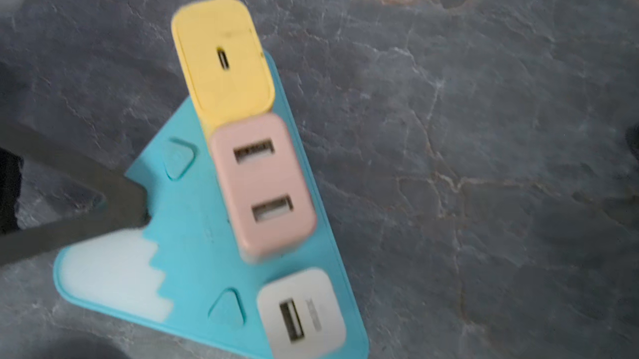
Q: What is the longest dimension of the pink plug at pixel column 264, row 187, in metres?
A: ~0.041 m.
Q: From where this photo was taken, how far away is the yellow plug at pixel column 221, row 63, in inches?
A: ~4.4 in.
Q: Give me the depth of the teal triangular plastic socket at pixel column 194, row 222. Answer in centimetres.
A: ~13.9 cm.
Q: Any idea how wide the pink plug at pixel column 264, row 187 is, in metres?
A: ~0.025 m.
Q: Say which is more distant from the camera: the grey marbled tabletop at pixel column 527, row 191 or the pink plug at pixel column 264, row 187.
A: The grey marbled tabletop.
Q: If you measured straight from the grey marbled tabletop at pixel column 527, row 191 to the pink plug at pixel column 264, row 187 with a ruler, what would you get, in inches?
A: ~5.8 in.
